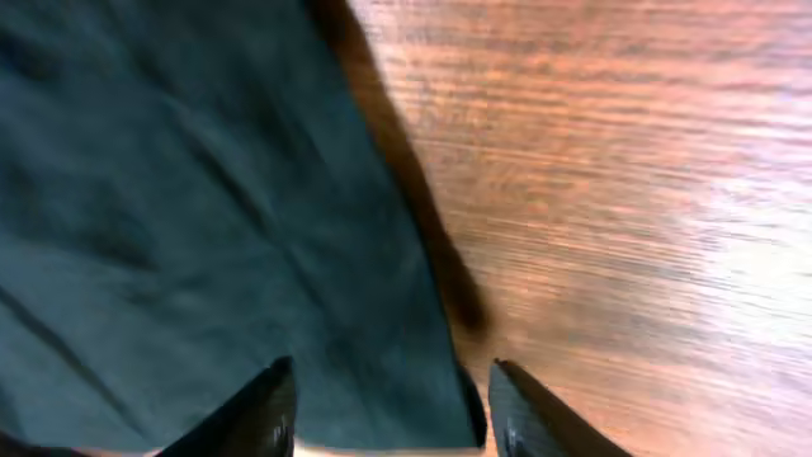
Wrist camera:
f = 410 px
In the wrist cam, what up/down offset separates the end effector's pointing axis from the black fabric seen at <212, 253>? 2.2 cm up.
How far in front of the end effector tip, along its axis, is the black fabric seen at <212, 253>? 1.9 cm.
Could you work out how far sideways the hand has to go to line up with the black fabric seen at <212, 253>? 4.8 cm left.
